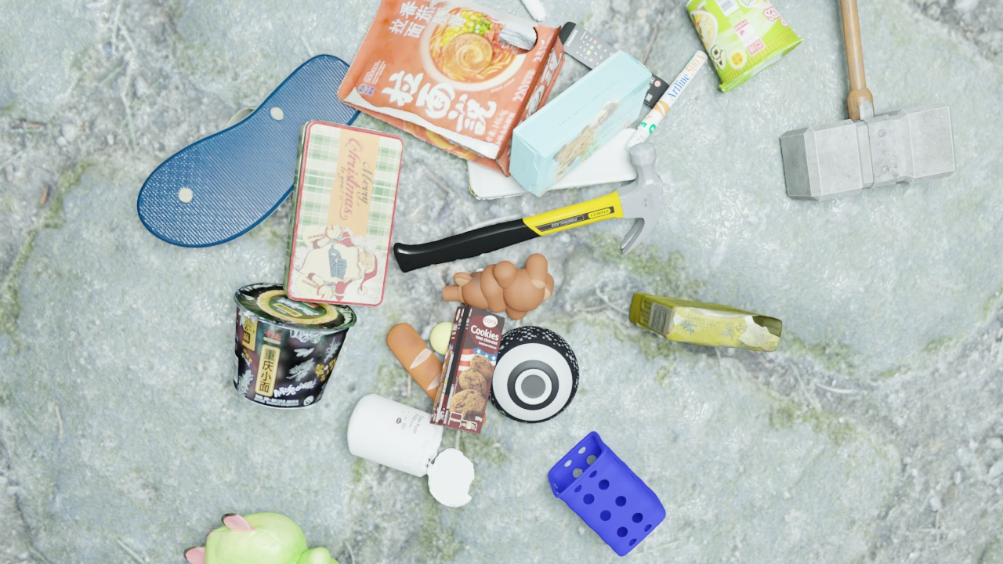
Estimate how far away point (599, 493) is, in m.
0.840
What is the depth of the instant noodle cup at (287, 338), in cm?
83.7
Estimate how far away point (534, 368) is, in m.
0.836
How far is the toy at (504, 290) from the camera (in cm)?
86.0
